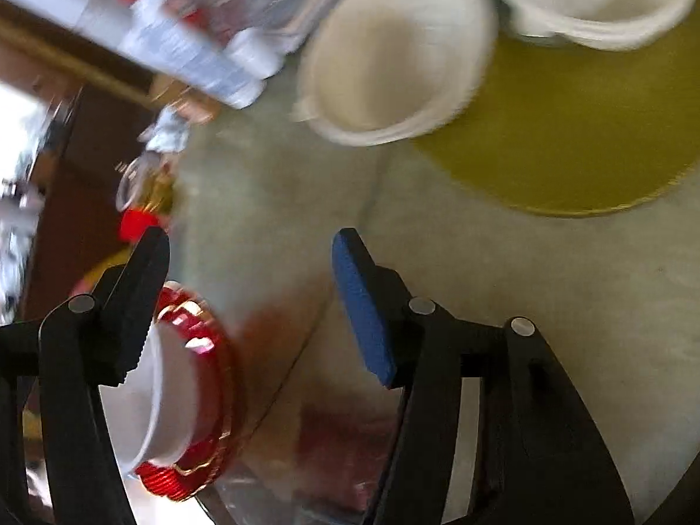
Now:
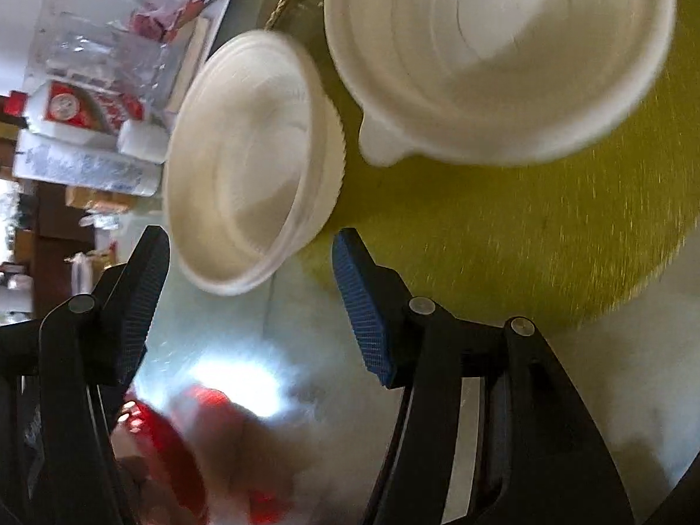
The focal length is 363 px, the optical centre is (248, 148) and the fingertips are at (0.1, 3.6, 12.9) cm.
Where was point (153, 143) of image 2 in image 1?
[262, 58]
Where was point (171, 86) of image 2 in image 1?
[292, 12]
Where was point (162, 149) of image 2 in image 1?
[270, 64]
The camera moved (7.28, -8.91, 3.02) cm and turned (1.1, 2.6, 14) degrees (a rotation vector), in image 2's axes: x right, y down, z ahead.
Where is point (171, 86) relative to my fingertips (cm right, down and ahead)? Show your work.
Match in image 1: (292, 12)
Lens distortion: too large to triangulate
Estimated depth ≈ 36.3 cm
Right of the camera ≈ -7.9 cm
Down from the camera ≈ -6.4 cm
Offset = (right, down, depth) − fingertips = (-7.9, -6.4, 36.3) − (0.1, 3.6, 12.9) = (-8.0, -10.0, 23.4) cm
Between the fingers? no
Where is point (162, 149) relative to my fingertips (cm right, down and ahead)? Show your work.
Match in image 1: (270, 64)
Lens distortion: small
Corrected for the turn = (270, 64) rotated by (-1.1, -2.6, -14) degrees = (234, 70)
Disparity in y = 70 − 149 = -79 px
Pixels from centre = 70 − 148 = -78 px
Depth = (focal length × move down − pixels from centre × move ahead) / disparity = (363 × (-8.91) − (-78) × 3.02) / (-79) = (-3234.33 − (-235.56)) / (-79) = -2998.77 / (-79) = 38.0 cm
Right of the camera = (x − centre x) × depth / focal length = (162 − 248) × 38.0 / 363 = -9.0 cm
Down from the camera = (y − centre y) × depth / focal length = (149 − 148) × 38.0 / 363 = 0.1 cm
Offset = (right, down, depth) − fingertips = (-9.0, 0.1, 38.0) − (0.1, 3.6, 12.9) = (-9.1, -3.5, 25.1) cm
Between the fingers? no
